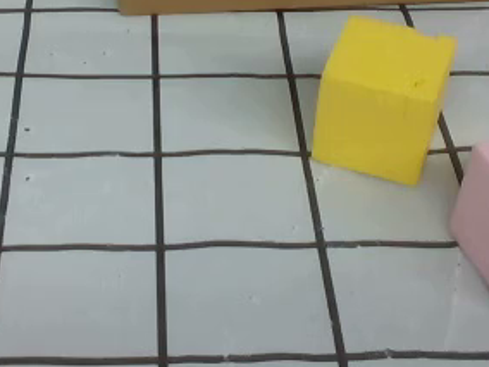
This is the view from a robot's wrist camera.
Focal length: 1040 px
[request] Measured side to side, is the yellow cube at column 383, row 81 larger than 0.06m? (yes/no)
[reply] No
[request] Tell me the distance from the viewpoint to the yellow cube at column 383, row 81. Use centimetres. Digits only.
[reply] 32.0
